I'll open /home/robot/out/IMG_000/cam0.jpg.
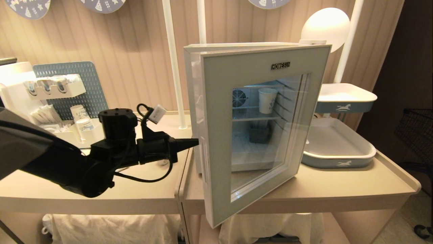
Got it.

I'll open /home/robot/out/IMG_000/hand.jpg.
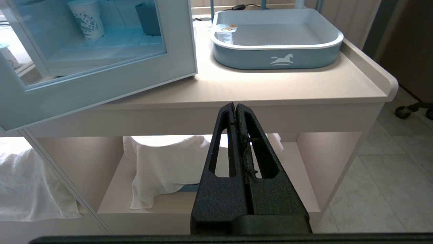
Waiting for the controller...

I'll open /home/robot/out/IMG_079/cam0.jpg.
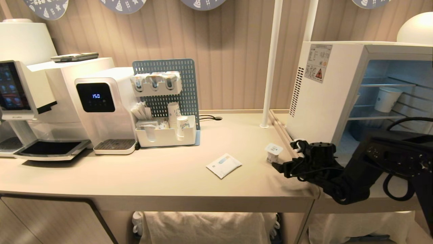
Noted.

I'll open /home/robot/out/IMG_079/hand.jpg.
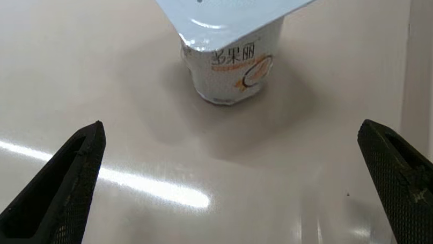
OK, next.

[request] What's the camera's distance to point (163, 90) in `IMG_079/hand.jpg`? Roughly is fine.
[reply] 19 centimetres
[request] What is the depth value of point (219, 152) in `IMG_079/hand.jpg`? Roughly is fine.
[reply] 17 centimetres
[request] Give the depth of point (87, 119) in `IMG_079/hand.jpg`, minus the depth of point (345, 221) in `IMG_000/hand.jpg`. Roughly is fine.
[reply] -97 centimetres
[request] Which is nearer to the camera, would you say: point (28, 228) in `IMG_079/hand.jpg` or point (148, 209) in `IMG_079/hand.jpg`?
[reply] point (28, 228) in `IMG_079/hand.jpg`
